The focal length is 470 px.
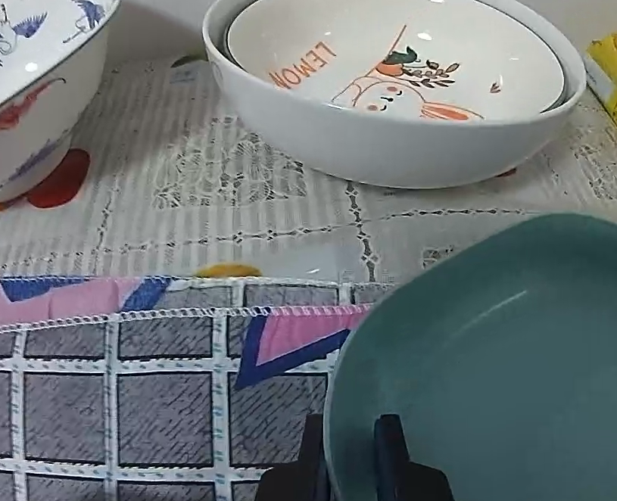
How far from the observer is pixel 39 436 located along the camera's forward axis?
0.145 m

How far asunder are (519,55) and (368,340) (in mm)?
216

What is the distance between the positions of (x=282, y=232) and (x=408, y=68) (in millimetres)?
149

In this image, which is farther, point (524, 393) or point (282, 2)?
point (282, 2)

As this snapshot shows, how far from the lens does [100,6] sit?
0.754 ft

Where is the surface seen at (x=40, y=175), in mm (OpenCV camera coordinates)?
(-155, -48, 236)

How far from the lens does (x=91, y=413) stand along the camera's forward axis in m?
0.151

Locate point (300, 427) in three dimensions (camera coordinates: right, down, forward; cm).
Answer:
(-0.3, 6.2, 15.5)

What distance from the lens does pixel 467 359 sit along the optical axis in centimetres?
13.2

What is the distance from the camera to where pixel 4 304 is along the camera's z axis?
0.174 m

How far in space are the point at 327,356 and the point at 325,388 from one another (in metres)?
0.012

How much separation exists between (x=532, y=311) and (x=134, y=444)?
0.471ft

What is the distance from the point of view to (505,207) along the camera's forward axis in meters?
0.221

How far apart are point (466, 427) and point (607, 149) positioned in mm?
242

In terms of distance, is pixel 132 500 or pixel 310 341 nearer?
pixel 132 500

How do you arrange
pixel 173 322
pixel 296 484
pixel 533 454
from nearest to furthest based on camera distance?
pixel 296 484 < pixel 533 454 < pixel 173 322

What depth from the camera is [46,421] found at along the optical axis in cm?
14.8

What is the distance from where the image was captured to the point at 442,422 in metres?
0.124

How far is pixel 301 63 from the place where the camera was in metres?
0.272

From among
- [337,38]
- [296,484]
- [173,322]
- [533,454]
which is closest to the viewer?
[296,484]

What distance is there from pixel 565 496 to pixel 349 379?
0.254 ft

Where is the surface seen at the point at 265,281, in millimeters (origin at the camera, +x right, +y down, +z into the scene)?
(-17, 12, 181)
